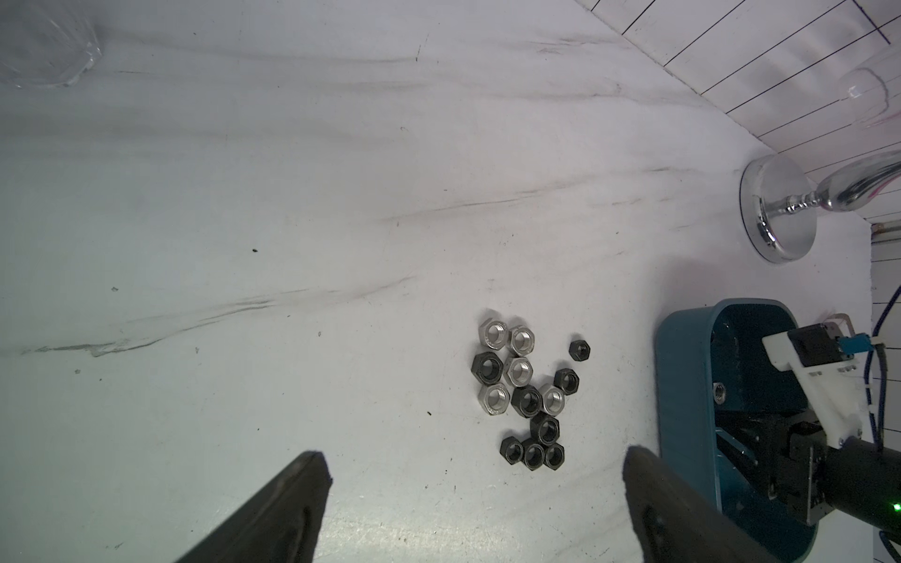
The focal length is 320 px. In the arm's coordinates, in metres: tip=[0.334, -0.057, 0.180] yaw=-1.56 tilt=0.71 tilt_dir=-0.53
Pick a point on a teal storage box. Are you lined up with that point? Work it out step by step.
Teal storage box: at (683, 391)
Spot straight below the gripper: (378, 378)
Error right in the image ≈ 0.289 m
Error up in the image ≈ -0.024 m
Image right, in the arm's axes = (cos(yaw), sin(yaw)) = (cos(-1.56), sin(-1.56)) = (0.011, -1.000)
Image up, in the arm's axes = (-sin(yaw), cos(yaw)) = (1.000, 0.011)
Move = error right × image right + error up × image up = 0.289 × (0.011, -1.000) + (-0.024) × (1.000, 0.011) = (-0.021, -0.289) m
Goal = tip + move = (0.334, -0.057) + (-0.021, -0.289) = (0.313, -0.346) m
Length of the move = √((-0.021)² + (-0.289)²) = 0.290 m
Lined up (within 0.02 m)? 0.290 ≥ 0.02, so no
